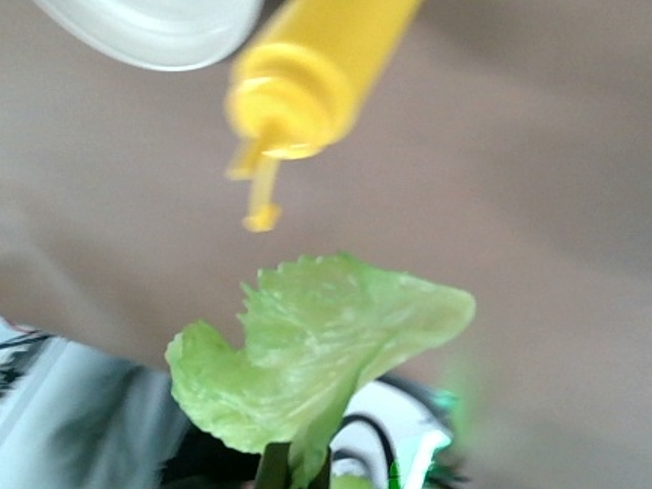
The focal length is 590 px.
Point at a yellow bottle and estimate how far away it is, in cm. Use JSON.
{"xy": [303, 79], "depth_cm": 21.6}
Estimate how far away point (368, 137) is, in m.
0.40
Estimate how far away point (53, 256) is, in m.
0.72
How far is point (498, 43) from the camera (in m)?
0.31
